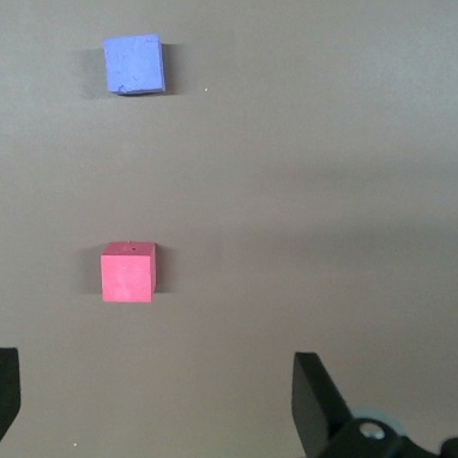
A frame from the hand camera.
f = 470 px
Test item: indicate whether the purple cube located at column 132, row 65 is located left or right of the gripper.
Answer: Left.
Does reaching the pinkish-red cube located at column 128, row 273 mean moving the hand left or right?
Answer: Left.
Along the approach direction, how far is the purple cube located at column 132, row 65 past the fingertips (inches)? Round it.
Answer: Around 15in.
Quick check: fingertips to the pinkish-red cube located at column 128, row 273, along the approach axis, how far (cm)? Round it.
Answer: Around 39cm.
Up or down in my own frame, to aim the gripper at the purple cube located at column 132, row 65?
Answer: Up.
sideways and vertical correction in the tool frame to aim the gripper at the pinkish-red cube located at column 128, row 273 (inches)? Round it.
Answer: 2in left, then 2in down.
